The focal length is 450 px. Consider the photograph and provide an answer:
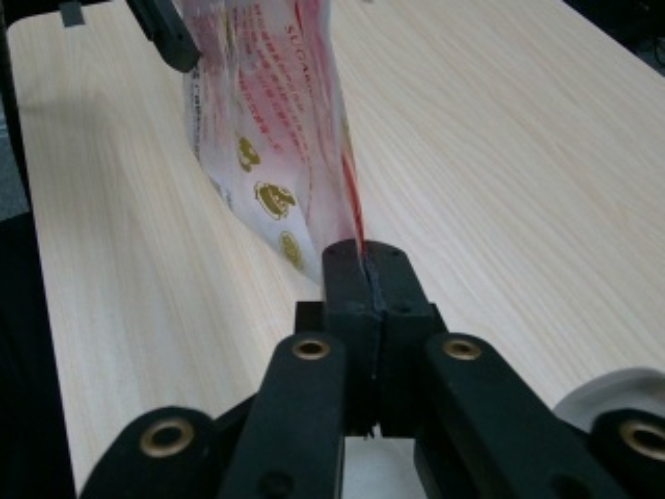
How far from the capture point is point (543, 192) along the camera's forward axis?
0.372 metres

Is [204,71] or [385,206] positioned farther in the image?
[385,206]

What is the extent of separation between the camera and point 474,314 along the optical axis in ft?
1.017

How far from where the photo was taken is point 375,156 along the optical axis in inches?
15.06

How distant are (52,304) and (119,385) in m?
0.079

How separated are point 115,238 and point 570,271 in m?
0.335

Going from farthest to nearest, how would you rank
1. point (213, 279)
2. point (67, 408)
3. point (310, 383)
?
point (213, 279) → point (67, 408) → point (310, 383)

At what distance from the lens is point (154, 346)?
0.939ft

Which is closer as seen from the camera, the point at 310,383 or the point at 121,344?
the point at 310,383

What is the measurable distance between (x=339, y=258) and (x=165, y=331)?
222 mm

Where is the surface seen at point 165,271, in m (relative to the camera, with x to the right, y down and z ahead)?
(-0.118, 0.015, 0.315)

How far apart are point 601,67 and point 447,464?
0.522m

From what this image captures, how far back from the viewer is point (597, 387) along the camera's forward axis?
0.143m

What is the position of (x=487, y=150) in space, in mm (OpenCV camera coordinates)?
(134, -86, 395)

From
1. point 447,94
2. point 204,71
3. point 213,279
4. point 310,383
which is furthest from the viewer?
point 447,94

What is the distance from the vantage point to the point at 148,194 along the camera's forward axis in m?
0.350

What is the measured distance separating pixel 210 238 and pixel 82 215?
10.3cm

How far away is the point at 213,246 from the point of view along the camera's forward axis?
328mm

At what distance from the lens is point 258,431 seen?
55mm

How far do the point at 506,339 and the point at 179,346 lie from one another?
0.214 metres

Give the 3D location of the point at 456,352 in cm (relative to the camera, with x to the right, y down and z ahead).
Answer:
(2.0, 1.7, 7.4)

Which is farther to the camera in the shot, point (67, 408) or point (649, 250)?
point (649, 250)

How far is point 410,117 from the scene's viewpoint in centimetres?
41.2
